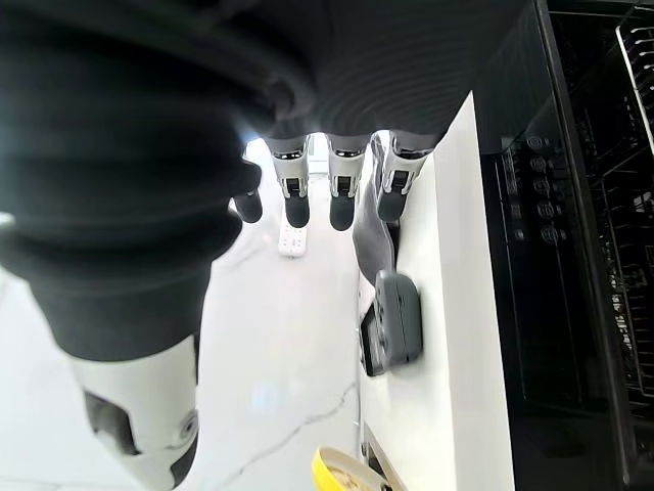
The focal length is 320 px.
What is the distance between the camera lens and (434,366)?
241 millimetres

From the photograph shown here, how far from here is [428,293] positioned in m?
0.26

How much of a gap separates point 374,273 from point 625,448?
261 millimetres

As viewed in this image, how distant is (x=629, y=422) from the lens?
249 mm

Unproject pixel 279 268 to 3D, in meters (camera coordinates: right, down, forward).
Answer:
(-0.083, 0.017, 0.797)

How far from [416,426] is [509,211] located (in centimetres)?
20.8

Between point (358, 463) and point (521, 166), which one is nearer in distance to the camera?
point (521, 166)

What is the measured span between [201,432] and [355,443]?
337mm

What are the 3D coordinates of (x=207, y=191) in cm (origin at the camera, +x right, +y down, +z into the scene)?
(-2.0, -1.3, 6.0)

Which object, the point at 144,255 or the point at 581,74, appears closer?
the point at 144,255

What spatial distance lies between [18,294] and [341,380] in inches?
30.51

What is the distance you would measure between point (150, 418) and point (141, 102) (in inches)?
2.54

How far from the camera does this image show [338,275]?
0.79 meters

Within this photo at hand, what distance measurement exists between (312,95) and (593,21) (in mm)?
472

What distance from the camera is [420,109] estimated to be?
0.08 metres

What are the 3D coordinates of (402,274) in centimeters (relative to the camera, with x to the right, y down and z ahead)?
(7.8, 1.1, 28.2)

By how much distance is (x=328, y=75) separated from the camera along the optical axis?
0.220 ft

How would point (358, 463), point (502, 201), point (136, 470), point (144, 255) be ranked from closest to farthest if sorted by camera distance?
point (144, 255), point (136, 470), point (502, 201), point (358, 463)

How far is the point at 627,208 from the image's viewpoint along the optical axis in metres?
0.30

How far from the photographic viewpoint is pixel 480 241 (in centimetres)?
24.1

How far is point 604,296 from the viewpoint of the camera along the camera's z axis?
0.27 metres

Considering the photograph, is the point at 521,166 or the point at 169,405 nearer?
the point at 169,405

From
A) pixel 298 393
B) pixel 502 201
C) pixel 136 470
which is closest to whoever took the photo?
pixel 136 470
